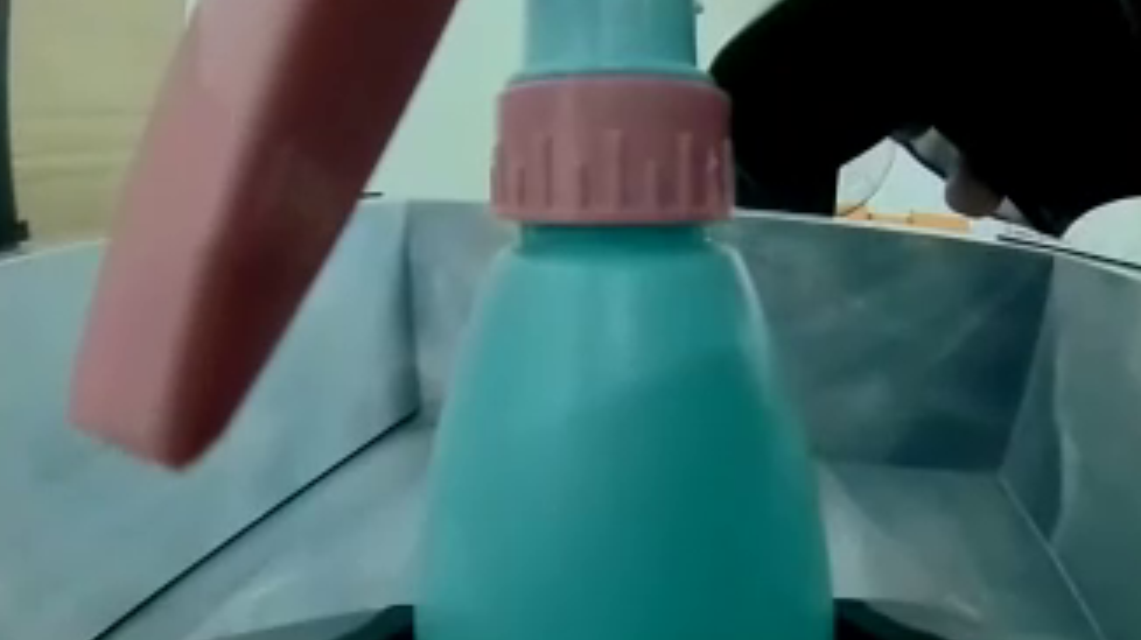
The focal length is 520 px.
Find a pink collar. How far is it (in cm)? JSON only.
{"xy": [614, 148], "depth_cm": 5.7}
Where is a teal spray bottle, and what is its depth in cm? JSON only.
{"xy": [624, 617], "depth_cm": 5.6}
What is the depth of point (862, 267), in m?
0.242
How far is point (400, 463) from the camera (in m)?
0.277
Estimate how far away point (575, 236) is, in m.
0.061
